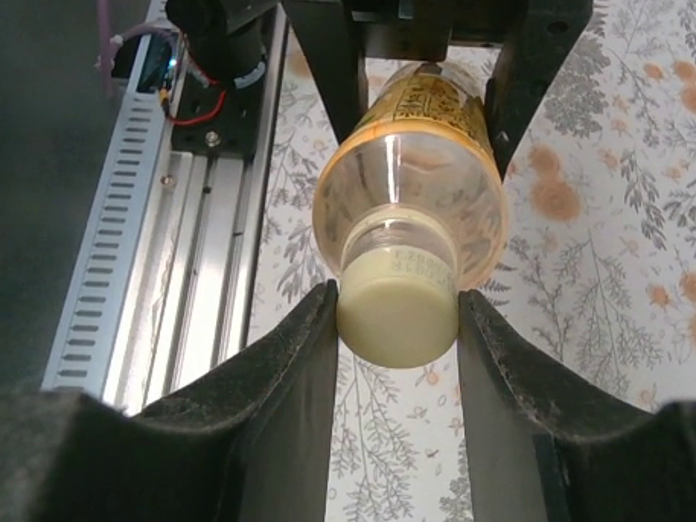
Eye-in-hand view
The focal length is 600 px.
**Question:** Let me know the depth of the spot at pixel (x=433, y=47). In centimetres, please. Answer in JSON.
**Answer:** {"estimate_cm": 24.3}

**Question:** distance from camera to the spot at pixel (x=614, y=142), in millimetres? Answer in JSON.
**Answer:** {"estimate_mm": 554}

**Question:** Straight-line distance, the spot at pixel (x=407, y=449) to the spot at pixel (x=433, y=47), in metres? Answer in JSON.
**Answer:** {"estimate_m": 0.289}

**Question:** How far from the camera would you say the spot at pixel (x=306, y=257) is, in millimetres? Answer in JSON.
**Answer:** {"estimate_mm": 486}

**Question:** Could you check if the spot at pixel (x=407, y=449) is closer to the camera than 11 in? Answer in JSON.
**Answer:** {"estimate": false}

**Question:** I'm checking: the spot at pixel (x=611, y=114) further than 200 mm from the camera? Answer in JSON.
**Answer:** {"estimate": true}

